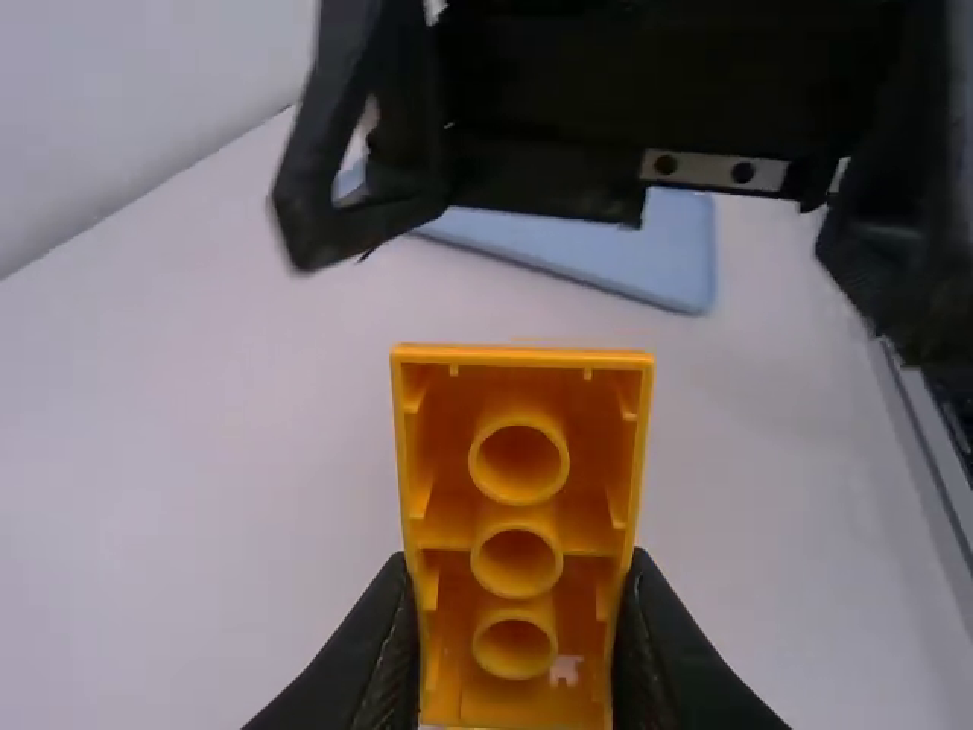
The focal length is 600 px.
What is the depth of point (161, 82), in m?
0.543
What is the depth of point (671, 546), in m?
0.349
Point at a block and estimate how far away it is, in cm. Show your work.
Position in the image: (520, 523)
Edges: (403, 535), (632, 542)
Span in pixels = sqrt((632 - 403)^2 + (542 - 535)^2) = 229 px
True span: about 3.1 cm
Depth = focal length * true span / span in pixels = 600 * 3.1 / 229 = 8.1 cm
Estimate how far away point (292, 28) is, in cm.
69.6
